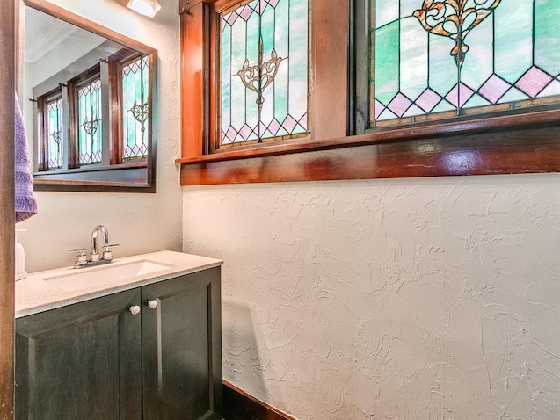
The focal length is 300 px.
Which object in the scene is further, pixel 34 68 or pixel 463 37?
pixel 34 68

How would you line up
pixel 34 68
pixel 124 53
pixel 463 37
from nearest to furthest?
pixel 463 37 → pixel 34 68 → pixel 124 53

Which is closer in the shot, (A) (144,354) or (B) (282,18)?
(A) (144,354)

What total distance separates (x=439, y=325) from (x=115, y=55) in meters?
1.68

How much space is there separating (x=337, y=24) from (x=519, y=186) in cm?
81

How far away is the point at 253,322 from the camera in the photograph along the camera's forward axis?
4.52ft

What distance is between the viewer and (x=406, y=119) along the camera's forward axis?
1.03 metres

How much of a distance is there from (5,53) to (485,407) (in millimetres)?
1324

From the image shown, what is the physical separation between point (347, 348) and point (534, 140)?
0.86 meters

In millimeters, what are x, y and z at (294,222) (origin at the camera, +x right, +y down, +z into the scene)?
(61, 52, 1223)

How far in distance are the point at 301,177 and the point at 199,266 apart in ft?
1.79

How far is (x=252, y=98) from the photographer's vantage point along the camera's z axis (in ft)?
4.66

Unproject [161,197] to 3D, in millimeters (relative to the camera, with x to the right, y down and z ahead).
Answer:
(-618, -66, 1567)

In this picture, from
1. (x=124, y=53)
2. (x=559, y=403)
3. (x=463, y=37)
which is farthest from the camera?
(x=124, y=53)

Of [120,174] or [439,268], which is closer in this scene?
[439,268]

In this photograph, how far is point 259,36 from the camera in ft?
4.54

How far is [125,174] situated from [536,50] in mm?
1568

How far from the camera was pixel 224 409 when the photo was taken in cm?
146

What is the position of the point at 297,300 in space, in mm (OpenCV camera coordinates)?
(71, 371, 1226)

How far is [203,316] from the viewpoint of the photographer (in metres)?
1.23

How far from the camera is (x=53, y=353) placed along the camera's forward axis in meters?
0.82

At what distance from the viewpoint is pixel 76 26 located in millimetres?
1234

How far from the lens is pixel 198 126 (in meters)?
1.58
